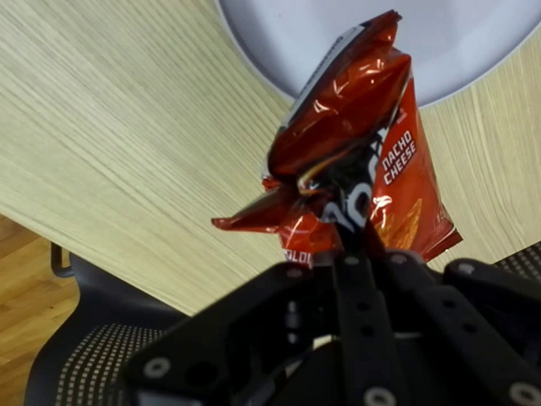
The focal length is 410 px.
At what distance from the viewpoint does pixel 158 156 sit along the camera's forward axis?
0.352m

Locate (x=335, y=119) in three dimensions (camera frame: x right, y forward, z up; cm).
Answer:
(2.5, 15.4, 3.1)

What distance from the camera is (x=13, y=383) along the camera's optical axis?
1.915 metres

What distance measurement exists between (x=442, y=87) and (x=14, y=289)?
1624mm

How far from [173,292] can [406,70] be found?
39.9 centimetres

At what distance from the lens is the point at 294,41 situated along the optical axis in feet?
0.983

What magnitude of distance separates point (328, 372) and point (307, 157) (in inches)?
3.42

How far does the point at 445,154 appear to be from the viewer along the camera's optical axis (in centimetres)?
41.2

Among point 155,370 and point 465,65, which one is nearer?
point 155,370

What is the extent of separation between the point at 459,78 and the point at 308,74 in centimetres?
13.0

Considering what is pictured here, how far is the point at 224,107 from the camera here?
1.089 feet

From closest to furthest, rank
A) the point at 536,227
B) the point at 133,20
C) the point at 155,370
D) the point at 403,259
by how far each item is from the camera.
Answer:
the point at 155,370, the point at 403,259, the point at 133,20, the point at 536,227

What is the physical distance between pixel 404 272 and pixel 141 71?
253 millimetres

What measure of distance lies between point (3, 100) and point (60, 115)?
0.037 meters

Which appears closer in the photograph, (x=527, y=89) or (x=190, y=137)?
(x=190, y=137)

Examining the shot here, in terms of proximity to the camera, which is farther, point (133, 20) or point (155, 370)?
point (133, 20)

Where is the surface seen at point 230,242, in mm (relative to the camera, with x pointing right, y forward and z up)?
(-43, 443, -42)

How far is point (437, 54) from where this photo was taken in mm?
327

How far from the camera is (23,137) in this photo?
31.9 cm

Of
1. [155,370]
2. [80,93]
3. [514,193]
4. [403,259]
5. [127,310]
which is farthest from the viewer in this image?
[127,310]

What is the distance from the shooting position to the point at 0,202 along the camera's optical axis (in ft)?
1.166

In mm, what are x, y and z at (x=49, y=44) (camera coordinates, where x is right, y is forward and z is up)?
(-148, 276, 106)

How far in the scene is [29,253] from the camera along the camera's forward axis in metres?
1.393
